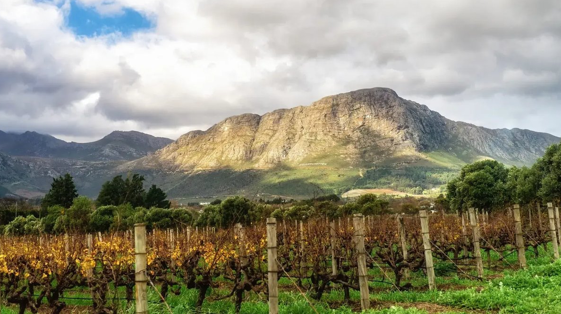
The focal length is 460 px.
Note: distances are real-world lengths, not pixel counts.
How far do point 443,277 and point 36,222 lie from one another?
3584 cm

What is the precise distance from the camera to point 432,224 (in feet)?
94.3

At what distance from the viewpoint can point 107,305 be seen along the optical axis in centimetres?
890

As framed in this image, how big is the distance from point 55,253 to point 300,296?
7031 millimetres

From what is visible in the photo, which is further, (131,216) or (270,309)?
(131,216)

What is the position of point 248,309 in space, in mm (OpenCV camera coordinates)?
(-782, 3593, 10743)

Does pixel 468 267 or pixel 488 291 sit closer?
pixel 488 291

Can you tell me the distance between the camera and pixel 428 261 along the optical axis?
13.7m

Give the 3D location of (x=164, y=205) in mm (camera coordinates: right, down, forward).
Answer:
(-17259, 7206, 65597)

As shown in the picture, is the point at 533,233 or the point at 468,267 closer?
the point at 468,267

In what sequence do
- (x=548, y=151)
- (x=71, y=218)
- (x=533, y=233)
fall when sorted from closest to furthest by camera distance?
(x=533, y=233), (x=71, y=218), (x=548, y=151)

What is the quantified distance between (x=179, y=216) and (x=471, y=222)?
33.2m

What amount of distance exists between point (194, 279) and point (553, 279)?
9.39m

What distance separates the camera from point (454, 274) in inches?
744

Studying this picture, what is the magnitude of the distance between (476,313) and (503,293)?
1.65 meters

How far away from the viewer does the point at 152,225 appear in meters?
38.7

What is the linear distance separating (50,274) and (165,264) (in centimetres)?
365

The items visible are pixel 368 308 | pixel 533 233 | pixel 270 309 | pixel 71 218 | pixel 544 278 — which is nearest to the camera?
pixel 270 309

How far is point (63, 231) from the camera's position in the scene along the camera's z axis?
36.4 meters

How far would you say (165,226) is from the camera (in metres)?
40.6

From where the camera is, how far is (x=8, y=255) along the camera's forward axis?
11342mm

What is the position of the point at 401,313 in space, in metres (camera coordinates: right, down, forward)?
(2.41, 3.19, 9.79)

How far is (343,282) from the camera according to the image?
12.0 meters
